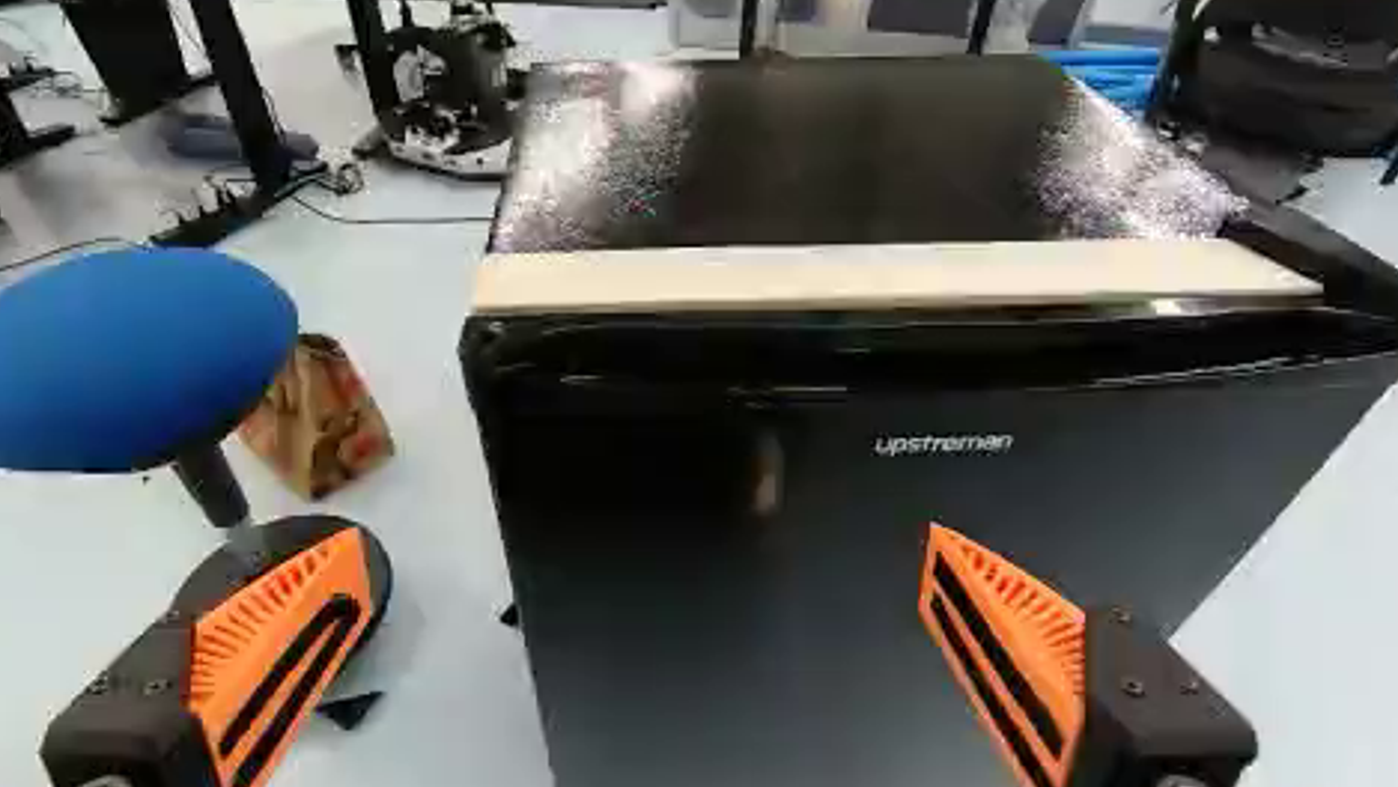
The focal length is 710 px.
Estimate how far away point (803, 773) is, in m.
0.615
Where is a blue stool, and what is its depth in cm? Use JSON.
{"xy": [114, 362], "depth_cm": 62.0}
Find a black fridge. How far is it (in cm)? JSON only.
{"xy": [803, 314], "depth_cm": 32.9}
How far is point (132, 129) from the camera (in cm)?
261.8
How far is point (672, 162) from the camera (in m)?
0.447
